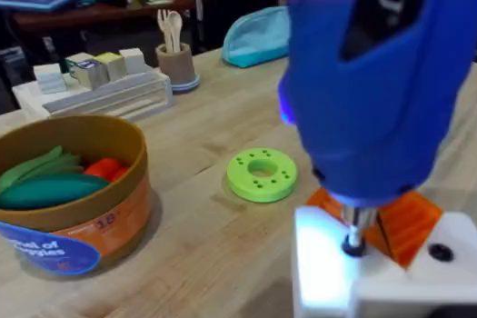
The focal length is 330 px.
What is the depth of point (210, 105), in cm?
56.4
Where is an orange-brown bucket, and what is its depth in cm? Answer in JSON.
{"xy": [74, 236], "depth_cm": 26.3}
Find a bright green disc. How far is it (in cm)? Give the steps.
Pixel: (262, 171)
Opposite edges: (227, 175), (296, 175)
Span in pixels = 296 - 227 = 69 px
Real span: about 8.5 cm
Depth = focal length * real span / span in pixels = 330 * 8.5 / 69 = 40.7 cm
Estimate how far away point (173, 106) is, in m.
0.55
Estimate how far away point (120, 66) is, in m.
0.50
